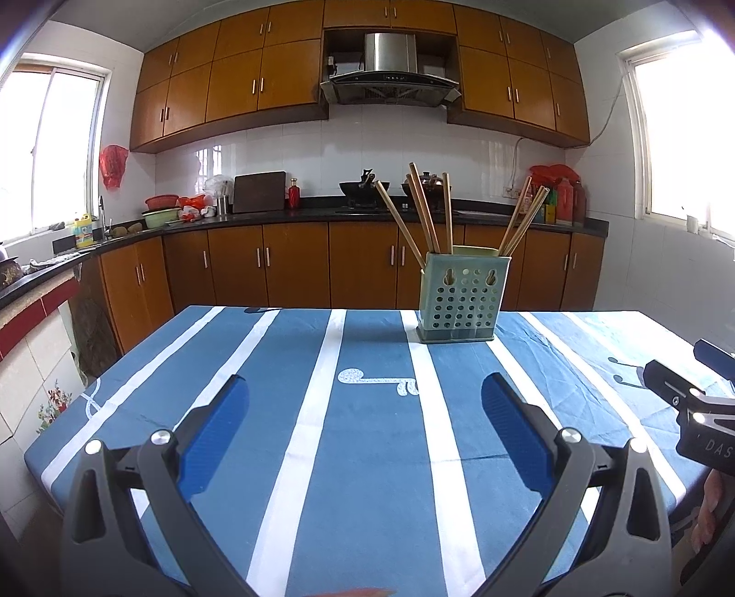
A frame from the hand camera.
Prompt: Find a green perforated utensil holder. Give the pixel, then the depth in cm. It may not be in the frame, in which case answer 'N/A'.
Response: (463, 296), 41 cm

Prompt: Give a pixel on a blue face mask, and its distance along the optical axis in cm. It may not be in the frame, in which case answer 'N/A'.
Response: N/A

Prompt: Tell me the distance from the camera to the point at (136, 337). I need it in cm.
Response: 126 cm

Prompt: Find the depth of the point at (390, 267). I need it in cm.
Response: 159 cm

